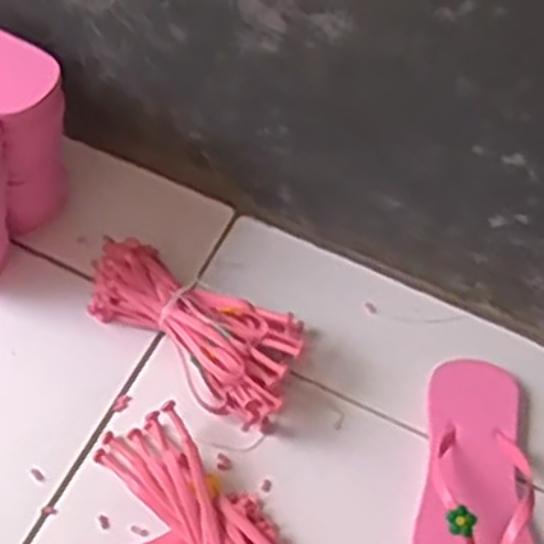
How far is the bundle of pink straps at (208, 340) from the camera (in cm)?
84.0
